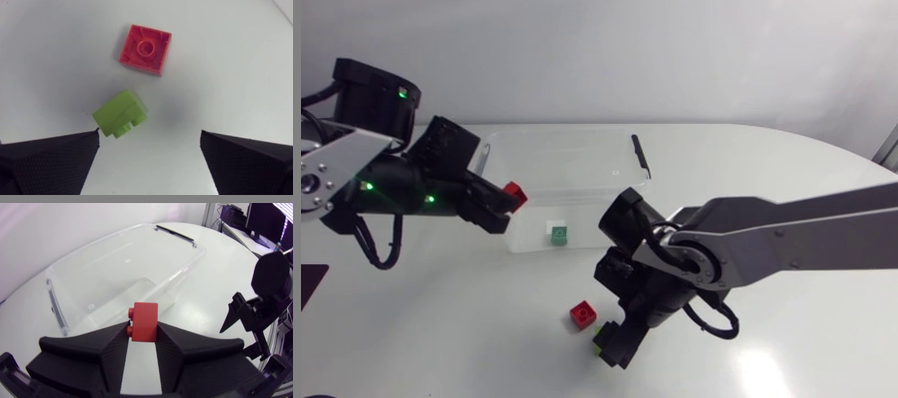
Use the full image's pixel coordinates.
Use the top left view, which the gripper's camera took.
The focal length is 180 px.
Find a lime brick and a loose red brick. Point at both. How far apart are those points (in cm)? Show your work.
Lime brick: pixel (121, 112), depth ≈ 11.8 cm
Loose red brick: pixel (145, 48), depth ≈ 13.9 cm
Gap across the image ≈ 5.0 cm
Depth gap = 13.9 - 11.8 = 2.1 cm
Total distance = √(gap across the image² + depth gap²) = √(5.0² + 2.1²) = 5.4 cm
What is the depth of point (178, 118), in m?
0.14
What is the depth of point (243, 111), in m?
0.14
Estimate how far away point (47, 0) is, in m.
0.17
